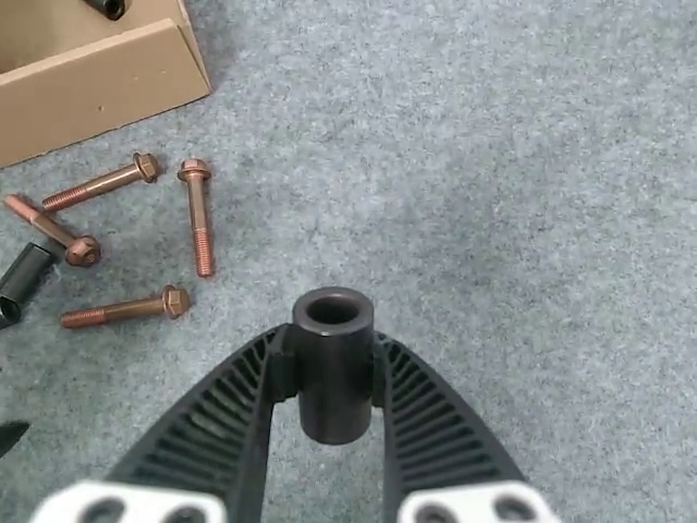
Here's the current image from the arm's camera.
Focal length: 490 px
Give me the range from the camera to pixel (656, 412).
It's 11.1 in away.
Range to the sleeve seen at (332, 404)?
Roughly 4.9 in.
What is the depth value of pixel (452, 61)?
Roughly 13.6 in.
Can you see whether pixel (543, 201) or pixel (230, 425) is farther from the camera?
The farther one is pixel (543, 201).
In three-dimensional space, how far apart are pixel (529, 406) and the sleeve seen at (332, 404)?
Estimated: 7.7 in.
